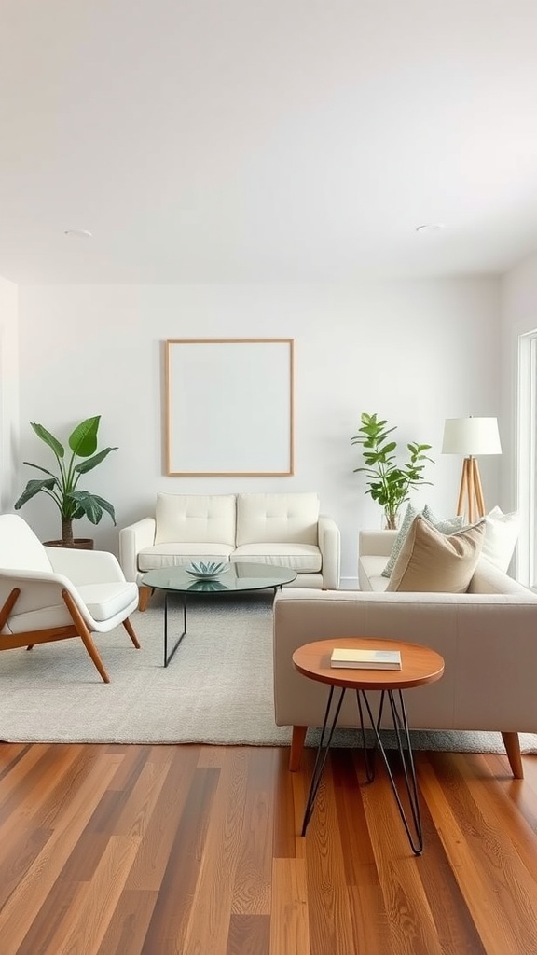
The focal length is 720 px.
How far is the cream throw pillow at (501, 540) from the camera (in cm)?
347.3
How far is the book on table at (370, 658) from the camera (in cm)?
220.5
